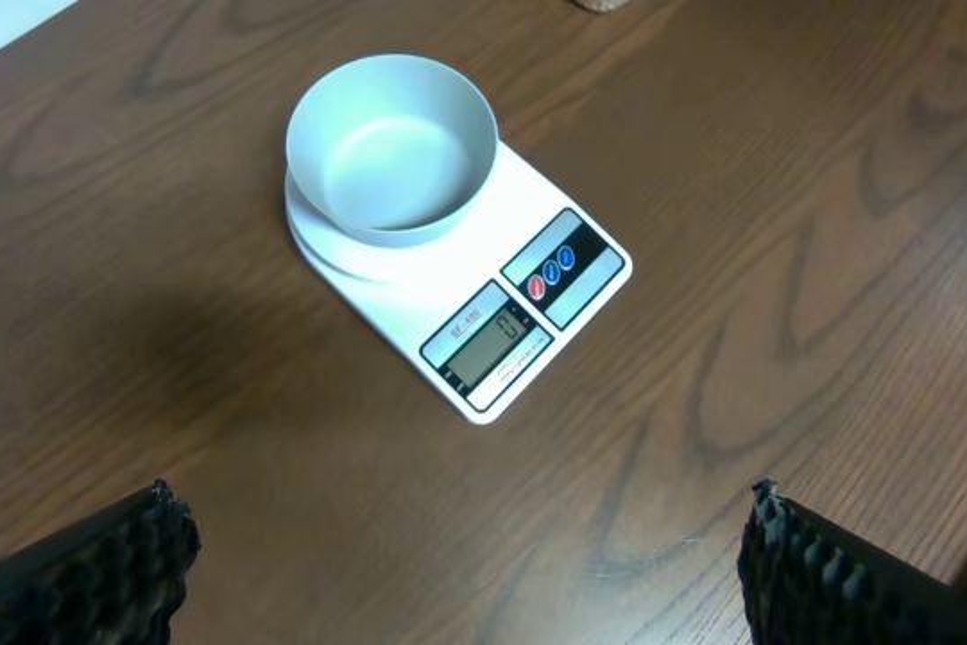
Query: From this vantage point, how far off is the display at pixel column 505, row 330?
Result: 364 mm
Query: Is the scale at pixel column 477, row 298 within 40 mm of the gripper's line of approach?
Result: No
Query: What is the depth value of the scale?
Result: 366 mm
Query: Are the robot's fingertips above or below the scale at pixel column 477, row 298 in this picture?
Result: Below
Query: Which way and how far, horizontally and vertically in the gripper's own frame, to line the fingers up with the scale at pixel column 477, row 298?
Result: Right: 3 mm, then down: 76 mm
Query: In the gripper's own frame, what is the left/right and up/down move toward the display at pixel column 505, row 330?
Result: Right: 21 mm, then down: 93 mm
